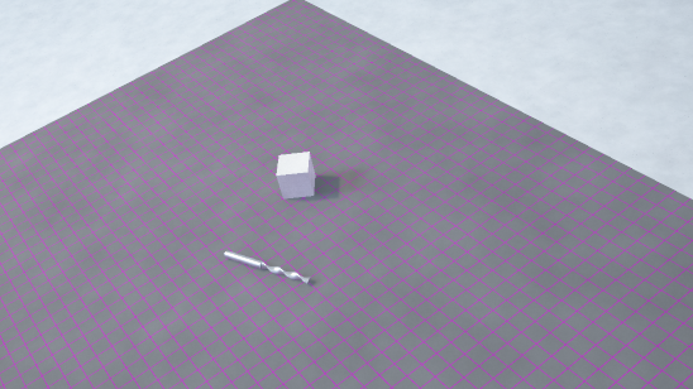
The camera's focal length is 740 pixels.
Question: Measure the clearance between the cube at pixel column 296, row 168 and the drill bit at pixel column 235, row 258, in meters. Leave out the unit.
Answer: 0.06

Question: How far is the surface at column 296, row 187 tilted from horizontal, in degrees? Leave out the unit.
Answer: 90

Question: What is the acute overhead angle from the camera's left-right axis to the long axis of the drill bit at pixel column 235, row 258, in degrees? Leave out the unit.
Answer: 28

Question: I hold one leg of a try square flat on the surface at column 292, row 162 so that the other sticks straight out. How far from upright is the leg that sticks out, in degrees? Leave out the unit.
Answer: 0

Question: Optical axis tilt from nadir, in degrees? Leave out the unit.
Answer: 49

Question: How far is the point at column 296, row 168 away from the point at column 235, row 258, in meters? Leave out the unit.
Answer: 0.08

